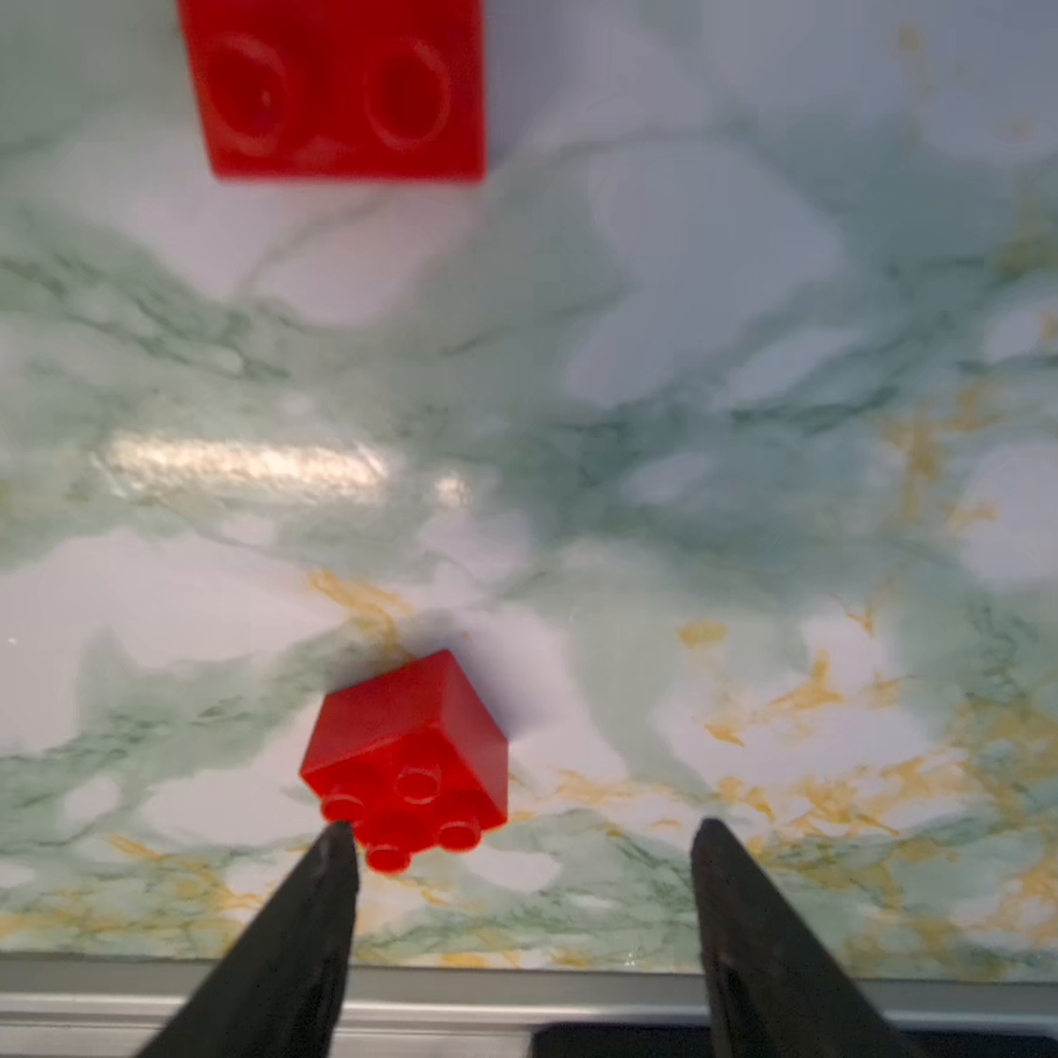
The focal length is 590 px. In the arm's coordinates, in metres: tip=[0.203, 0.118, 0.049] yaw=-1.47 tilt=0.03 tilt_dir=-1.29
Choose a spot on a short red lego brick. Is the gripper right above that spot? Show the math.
Short red lego brick: at (402, 769)
Going straight down, the gripper lands at: (499, 688)
Offset right in the image ≈ -0.018 m
Offset up in the image ≈ -0.002 m
Image right, in the arm's axes = (cos(yaw), sin(yaw)) = (cos(-1.47), sin(-1.47)) = (0.101, -0.995)
Image up, in the arm's axes = (-sin(yaw), cos(yaw)) = (0.995, 0.101)
Move = offset right * image right + offset up * image up = -0.018 * (0.101, -0.995) + (-0.002) * (0.995, 0.101) = (-0.004, 0.018) m
Target = tip + move = (0.203, 0.118) + (-0.004, 0.018) = (0.199, 0.136) m
Distance to move = sqrt((-0.004)^2 + 0.018^2) = 0.018 m
Lined up (within 0.02 m)? 0.018 < 0.02, so yes
